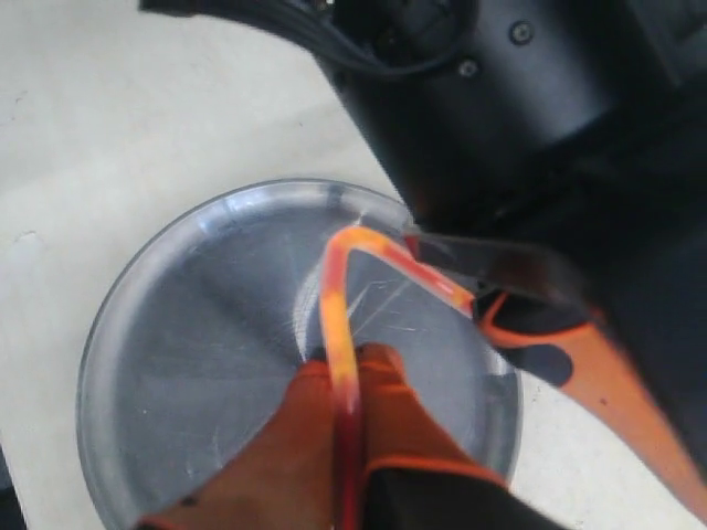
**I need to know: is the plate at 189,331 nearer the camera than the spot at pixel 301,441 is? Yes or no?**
no

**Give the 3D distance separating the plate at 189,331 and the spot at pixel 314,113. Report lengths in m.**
The distance is about 0.18 m.

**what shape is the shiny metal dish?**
round, like a circle

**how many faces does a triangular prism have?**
a triangular prism has five faces.

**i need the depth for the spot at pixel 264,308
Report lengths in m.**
0.34 m from the camera.

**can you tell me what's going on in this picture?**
a black and orange robot gripper is over a round metal plate on a pale surface, with a bent orange and yellow tube-like strip in front of it.

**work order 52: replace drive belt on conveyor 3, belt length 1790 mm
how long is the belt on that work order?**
the belt is 1790 mm long.

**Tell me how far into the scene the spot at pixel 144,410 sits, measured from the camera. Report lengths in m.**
Roughly 0.31 m from the viewpoint.

